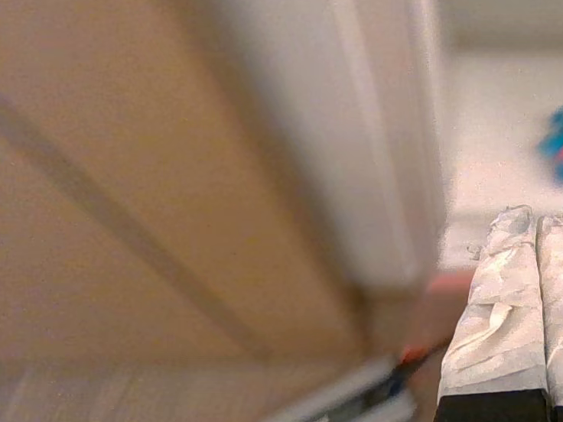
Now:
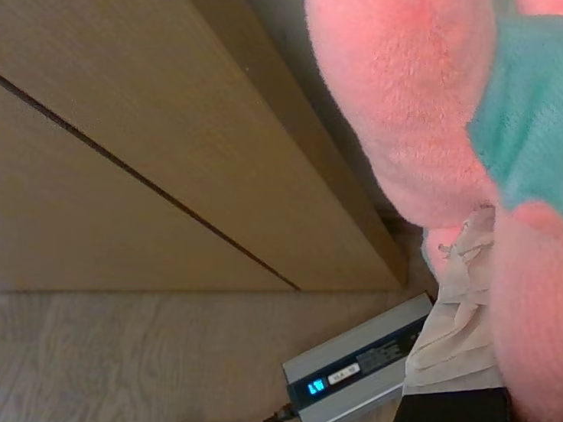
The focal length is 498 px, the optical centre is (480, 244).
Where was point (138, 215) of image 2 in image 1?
[141, 286]
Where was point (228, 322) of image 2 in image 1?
[201, 387]
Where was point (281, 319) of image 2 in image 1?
[252, 383]
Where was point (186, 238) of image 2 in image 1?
[178, 306]
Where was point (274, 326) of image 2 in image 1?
[245, 390]
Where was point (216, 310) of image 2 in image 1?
[189, 376]
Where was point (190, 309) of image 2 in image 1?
[164, 376]
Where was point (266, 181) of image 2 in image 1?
[260, 255]
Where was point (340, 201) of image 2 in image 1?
[319, 271]
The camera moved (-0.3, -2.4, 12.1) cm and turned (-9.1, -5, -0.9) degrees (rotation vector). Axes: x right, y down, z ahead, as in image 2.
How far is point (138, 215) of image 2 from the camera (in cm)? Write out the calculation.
In image 1: (141, 286)
Lens distortion: small
Without the rotation = (141, 286) rotated by (9.1, 5, 0.9) degrees = (201, 202)
Parallax in x = 201 - 138 = 63 px
Pixels from centre = 201 - 480 = -279 px
Depth = (focal length · move right - pixels from centre · move ahead) / parallax = (498 · (-0.3) - (-279) · 12.1) / 63 = (-149.4 - (-3375.9)) / 63 = 3226.5 / 63 = 51.2 cm
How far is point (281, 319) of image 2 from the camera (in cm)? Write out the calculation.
In image 1: (252, 383)
Lens distortion: small
Without the rotation = (252, 383) rotated by (9.1, 5, 0.9) degrees = (307, 294)
Parallax in x = 307 - 281 = 26 px
Pixels from centre = 307 - 480 = -173 px
Depth = (focal length · move right - pixels from centre · move ahead) / parallax = (498 · (-0.3) - (-173) · 12.1) / 26 = (-149.4 - (-2093.3)) / 26 = 1943.9 / 26 = 74.8 cm
